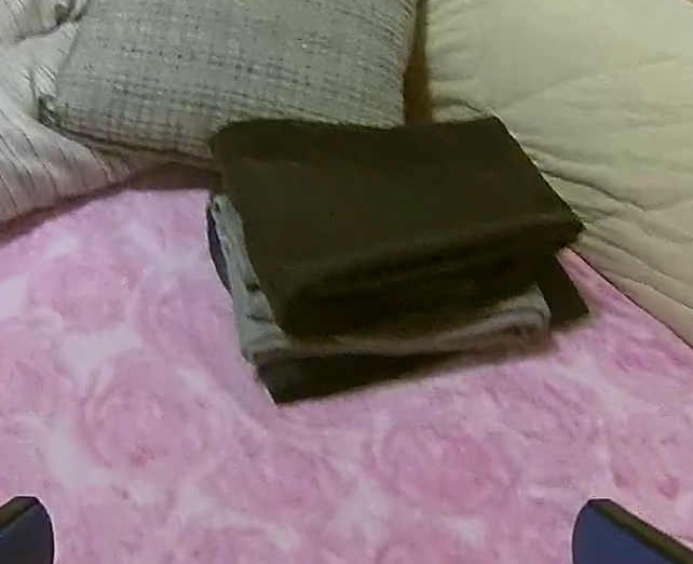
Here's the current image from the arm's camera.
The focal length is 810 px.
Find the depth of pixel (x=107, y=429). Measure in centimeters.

66.5 centimeters

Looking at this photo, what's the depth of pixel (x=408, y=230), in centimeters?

68.9 centimeters

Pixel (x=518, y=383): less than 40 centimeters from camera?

no

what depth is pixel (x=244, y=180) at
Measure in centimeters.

73.0 centimeters

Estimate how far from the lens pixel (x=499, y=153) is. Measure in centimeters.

80.1 centimeters

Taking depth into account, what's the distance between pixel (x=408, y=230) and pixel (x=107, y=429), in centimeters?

31.3 centimeters

